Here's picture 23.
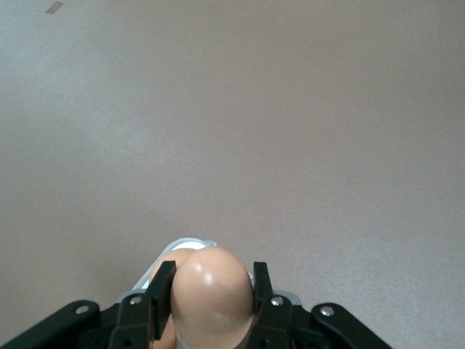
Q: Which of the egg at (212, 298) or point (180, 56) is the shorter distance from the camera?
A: the egg at (212, 298)
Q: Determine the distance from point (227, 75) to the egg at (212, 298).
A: about 258 millimetres
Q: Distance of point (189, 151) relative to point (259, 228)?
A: about 108 millimetres
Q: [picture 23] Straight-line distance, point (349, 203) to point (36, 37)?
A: about 536 millimetres
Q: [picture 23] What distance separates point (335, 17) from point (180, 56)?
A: about 188 millimetres
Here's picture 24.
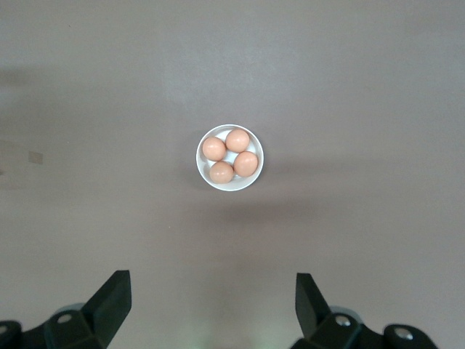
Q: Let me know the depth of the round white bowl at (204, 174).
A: about 512 millimetres
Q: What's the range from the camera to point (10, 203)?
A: about 584 millimetres
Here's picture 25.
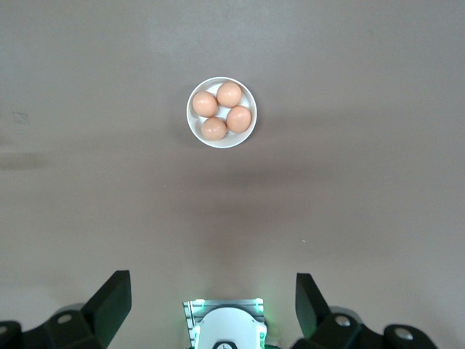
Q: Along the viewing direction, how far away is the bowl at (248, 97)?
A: about 477 millimetres
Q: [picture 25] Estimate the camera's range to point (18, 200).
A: about 604 millimetres
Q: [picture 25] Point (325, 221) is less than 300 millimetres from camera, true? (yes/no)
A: no
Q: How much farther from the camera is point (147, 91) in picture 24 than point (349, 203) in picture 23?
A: 300 millimetres
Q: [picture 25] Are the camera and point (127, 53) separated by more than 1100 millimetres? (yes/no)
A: no
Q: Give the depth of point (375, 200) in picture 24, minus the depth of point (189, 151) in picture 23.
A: 261 millimetres
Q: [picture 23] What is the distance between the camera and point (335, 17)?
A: about 322 millimetres
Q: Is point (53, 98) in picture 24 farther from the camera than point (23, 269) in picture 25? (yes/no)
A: no
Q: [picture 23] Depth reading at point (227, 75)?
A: about 319 millimetres
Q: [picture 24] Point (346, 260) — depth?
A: about 573 millimetres
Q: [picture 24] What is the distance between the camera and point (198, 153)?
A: about 503 millimetres
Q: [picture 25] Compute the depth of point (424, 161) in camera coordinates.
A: about 530 millimetres
